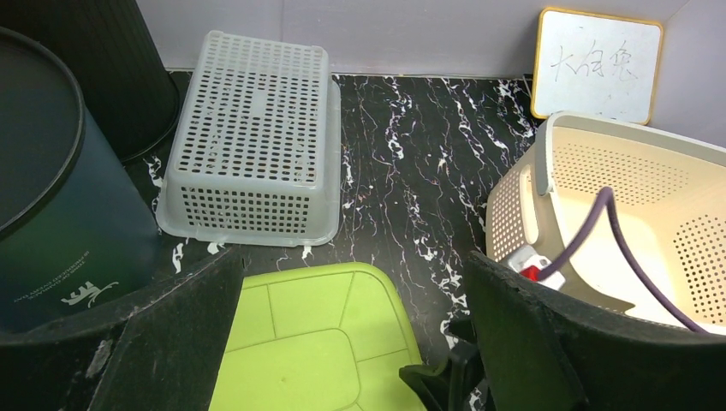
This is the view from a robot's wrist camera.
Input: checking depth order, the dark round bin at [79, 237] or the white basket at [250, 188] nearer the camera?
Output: The dark round bin
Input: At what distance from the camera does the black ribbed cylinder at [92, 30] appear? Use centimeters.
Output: 39.9 centimeters
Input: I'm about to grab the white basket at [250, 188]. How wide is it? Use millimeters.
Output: 251 millimeters
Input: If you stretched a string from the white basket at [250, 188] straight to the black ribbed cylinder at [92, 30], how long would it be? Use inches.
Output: 9.4 inches
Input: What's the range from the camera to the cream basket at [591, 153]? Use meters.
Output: 0.573 meters
